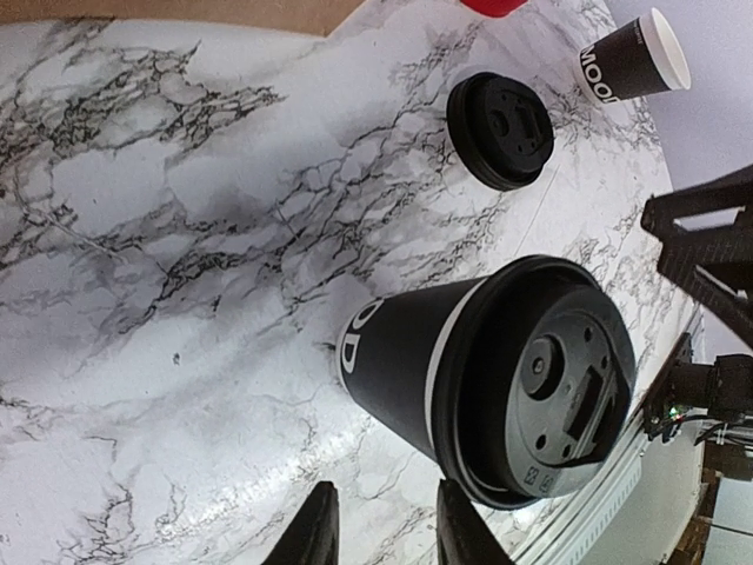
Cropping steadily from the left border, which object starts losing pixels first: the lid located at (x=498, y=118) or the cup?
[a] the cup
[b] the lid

[b] the lid

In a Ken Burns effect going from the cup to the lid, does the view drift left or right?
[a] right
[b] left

[b] left

